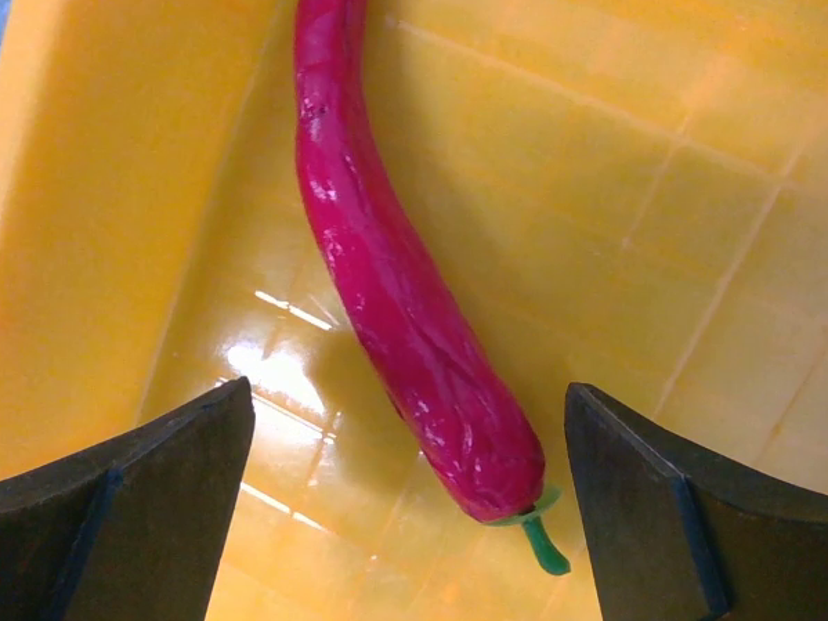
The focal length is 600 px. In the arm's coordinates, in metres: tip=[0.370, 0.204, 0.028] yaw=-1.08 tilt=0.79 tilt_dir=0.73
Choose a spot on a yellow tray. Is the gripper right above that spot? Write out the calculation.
Yellow tray: at (700, 169)
Going straight down, the gripper lands at: (409, 397)
Offset right in the picture ≈ 0.068 m
Offset up in the picture ≈ 0.055 m
Picture right, in the arm's axes = (cos(yaw), sin(yaw)) = (cos(-1.08), sin(-1.08)) = (0.471, -0.882)
Picture up, in the arm's axes = (-sin(yaw), cos(yaw)) = (0.882, 0.471)
Move = offset right × picture right + offset up × picture up = 0.068 × (0.471, -0.882) + 0.055 × (0.882, 0.471) = (0.081, -0.034) m
Goal = tip + move = (0.370, 0.204) + (0.081, -0.034) = (0.451, 0.170) m
Length of the move = √(0.081² + (-0.034)²) = 0.088 m
Lined up (within 0.02 m)? 0.088 ≥ 0.02, so no
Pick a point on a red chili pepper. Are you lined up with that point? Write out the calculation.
Red chili pepper: at (456, 404)
Going straight down, the gripper lands at: (409, 397)
Offset right in the picture ≈ 0.015 m
Offset up in the picture ≈ 0.002 m
Picture right, in the arm's axes = (cos(yaw), sin(yaw)) = (cos(-1.08), sin(-1.08)) = (0.471, -0.882)
Picture up, in the arm's axes = (-sin(yaw), cos(yaw)) = (0.882, 0.471)
Move = offset right × picture right + offset up × picture up = 0.015 × (0.471, -0.882) + 0.002 × (0.882, 0.471) = (0.009, -0.012) m
Goal = tip + move = (0.370, 0.204) + (0.009, -0.012) = (0.379, 0.192) m
Length of the move = √(0.009² + (-0.012)²) = 0.015 m
Lined up (within 0.02 m)? 0.015 < 0.02, so yes
